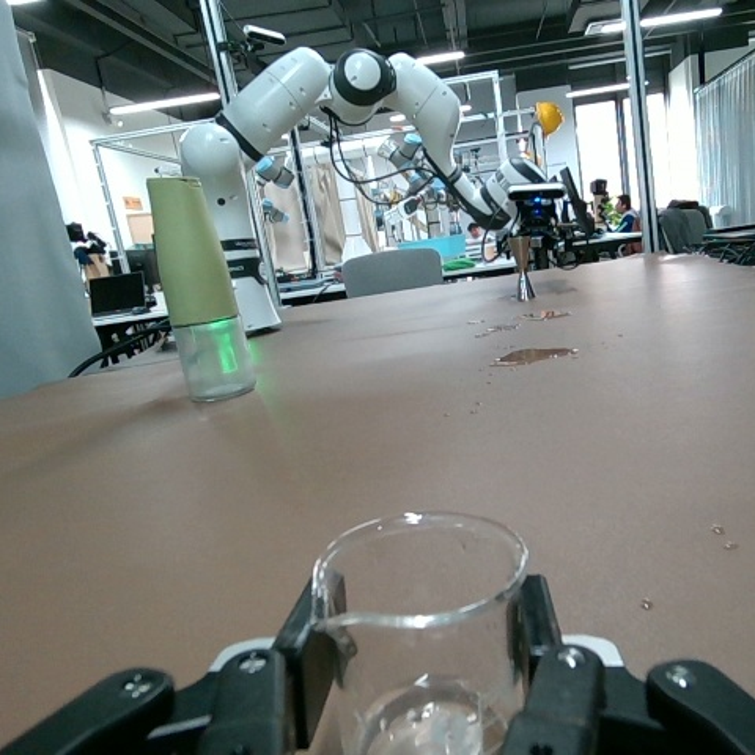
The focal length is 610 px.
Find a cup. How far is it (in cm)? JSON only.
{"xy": [414, 590], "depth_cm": 16.2}
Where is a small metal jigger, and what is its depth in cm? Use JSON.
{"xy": [519, 244], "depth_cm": 113.6}
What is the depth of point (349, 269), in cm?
276.7
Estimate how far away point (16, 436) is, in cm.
61.9
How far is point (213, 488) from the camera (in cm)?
39.0
